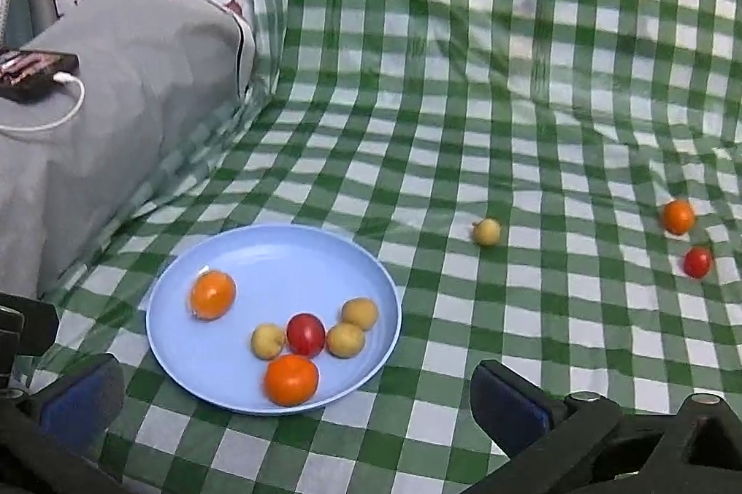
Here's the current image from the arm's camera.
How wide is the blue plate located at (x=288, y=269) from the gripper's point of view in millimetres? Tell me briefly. Somewhere near 195 millimetres.
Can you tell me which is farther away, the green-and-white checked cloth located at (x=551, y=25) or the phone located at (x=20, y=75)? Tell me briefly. Probably the green-and-white checked cloth.
